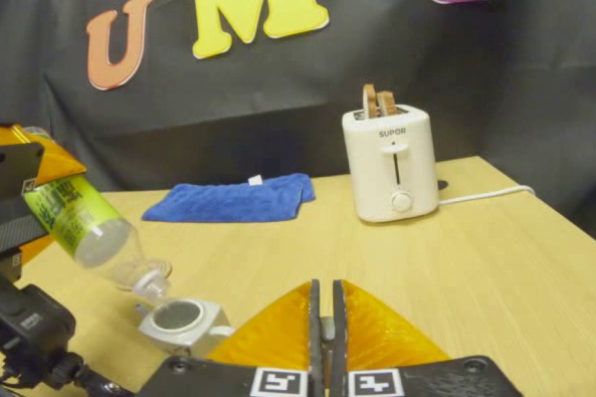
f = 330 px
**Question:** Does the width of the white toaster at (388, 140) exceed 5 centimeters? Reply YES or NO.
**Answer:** YES

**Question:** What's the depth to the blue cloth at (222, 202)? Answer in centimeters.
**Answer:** 64.8 centimeters

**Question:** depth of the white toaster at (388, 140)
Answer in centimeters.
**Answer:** 44.7 centimeters

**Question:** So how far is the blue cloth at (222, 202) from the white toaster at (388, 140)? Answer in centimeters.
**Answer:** 37.7 centimeters

